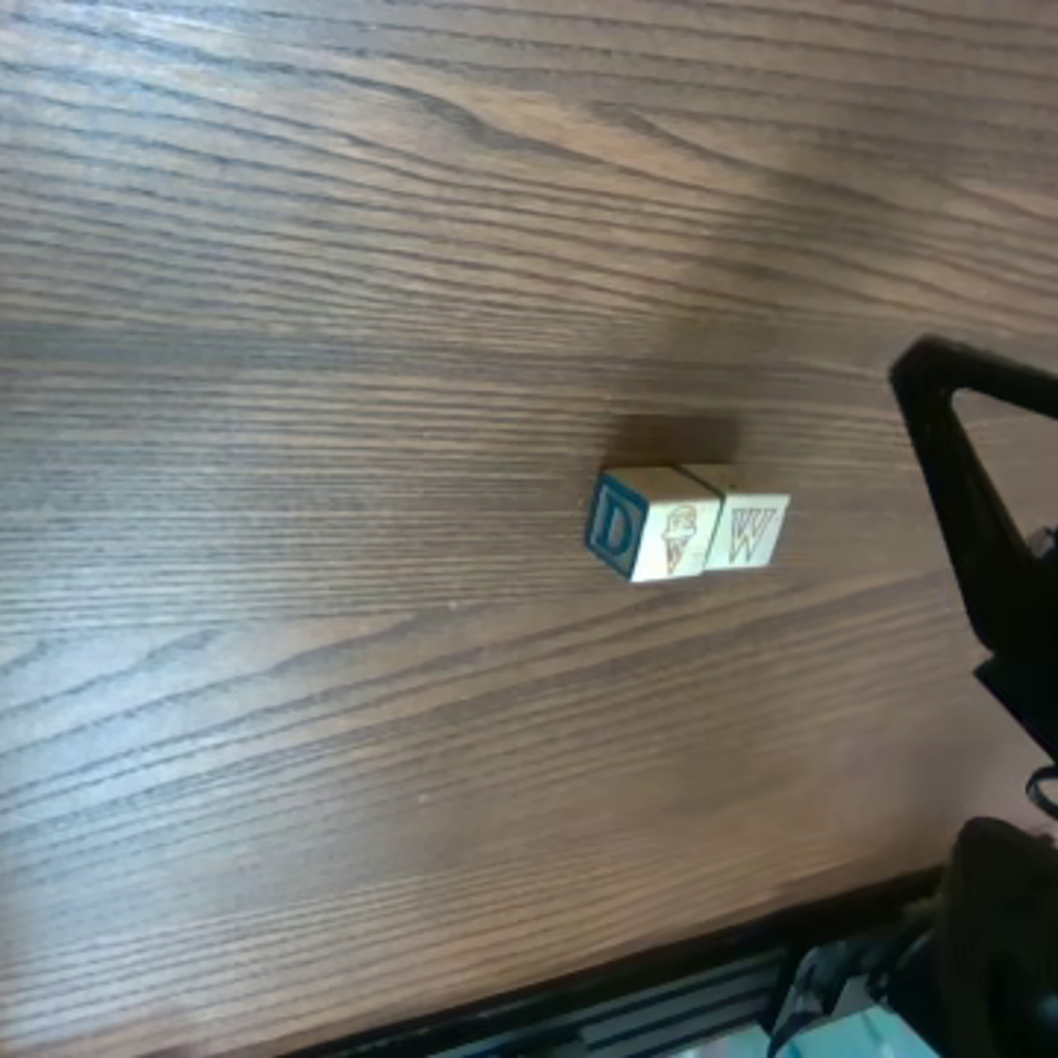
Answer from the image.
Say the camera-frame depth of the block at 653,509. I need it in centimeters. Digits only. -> 30.5
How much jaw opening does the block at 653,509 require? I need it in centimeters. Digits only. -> 4.1
